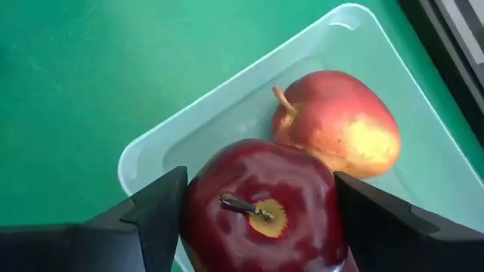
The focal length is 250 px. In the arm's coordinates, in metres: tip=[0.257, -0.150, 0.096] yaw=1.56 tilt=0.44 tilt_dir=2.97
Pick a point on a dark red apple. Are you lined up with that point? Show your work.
Dark red apple: pixel (260, 208)
Spot straight below the gripper: (265, 178)
Gap right in the image ≈ -0.007 m
Gap up in the image ≈ -0.007 m
Image right, in the arm's axes = (cos(yaw), sin(yaw)) = (cos(1.56), sin(1.56)) = (0.011, 1.000)
Image up, in the arm's axes = (-sin(yaw), cos(yaw)) = (-1.000, 0.011)
Move = gap right · image right + gap up · image up = -0.007 · (0.011, 1.000) + (-0.007) · (-1.000, 0.011) = (0.007, -0.007) m
Target = tip + move = (0.257, -0.150) + (0.007, -0.007) = (0.264, -0.157) m
Length of the move = √(0.007² + (-0.007)²) = 0.010 m
Lined up (within 0.02 m)? 0.010 < 0.02, so yes
